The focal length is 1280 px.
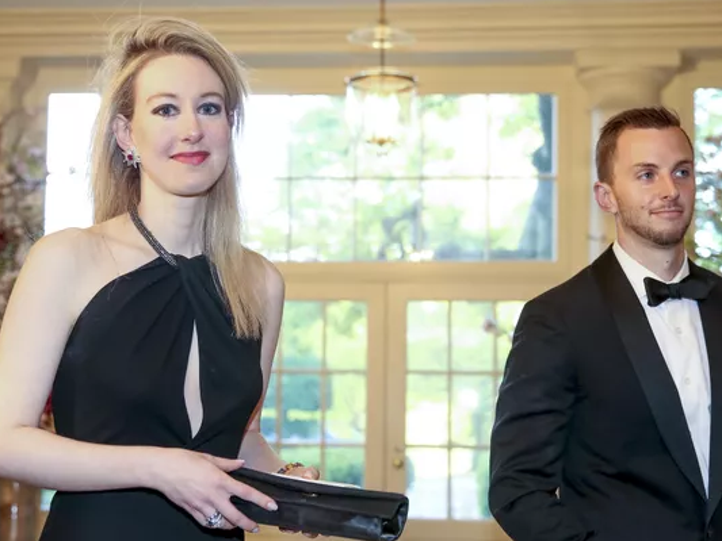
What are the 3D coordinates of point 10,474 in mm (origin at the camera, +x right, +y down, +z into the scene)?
(-459, 267, 1675)

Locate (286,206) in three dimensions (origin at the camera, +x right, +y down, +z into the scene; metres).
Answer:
(-0.43, -0.37, 7.43)

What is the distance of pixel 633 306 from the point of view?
2.29m

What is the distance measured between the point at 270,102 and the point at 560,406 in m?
5.50

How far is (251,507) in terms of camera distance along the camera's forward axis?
5.23 ft

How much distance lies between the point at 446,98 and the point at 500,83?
0.32 metres

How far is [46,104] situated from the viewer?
748 centimetres

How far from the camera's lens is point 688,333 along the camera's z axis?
2323 millimetres

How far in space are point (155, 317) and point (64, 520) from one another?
31cm

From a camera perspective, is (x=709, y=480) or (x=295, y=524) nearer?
(x=295, y=524)

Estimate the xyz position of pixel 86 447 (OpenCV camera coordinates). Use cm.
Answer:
(-35, 23, 163)

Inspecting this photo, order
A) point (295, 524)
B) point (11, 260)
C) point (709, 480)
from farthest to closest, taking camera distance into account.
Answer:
1. point (11, 260)
2. point (709, 480)
3. point (295, 524)

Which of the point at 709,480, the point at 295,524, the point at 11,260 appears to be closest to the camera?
the point at 295,524

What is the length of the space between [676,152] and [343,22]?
189 inches

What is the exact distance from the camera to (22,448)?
1.63m

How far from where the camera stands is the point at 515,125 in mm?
7401

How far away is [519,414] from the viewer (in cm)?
221

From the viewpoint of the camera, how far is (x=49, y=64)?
24.6ft

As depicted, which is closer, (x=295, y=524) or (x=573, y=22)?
(x=295, y=524)

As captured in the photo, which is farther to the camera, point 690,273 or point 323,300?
point 323,300

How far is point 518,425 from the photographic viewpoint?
221 cm

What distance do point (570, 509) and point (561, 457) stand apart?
9cm

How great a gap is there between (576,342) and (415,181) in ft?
17.0
